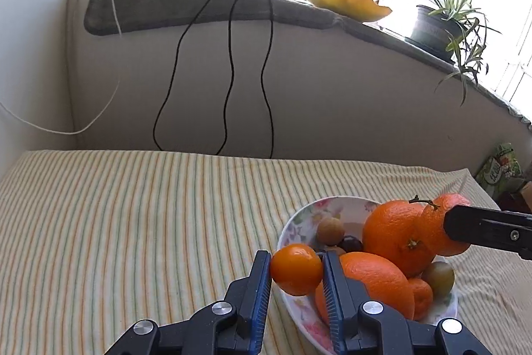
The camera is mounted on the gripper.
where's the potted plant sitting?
on the ledge by the window
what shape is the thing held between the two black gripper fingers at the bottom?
round, like a small ball
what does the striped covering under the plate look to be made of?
It looks like woven fabric.
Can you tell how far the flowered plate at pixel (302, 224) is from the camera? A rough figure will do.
23 centimetres
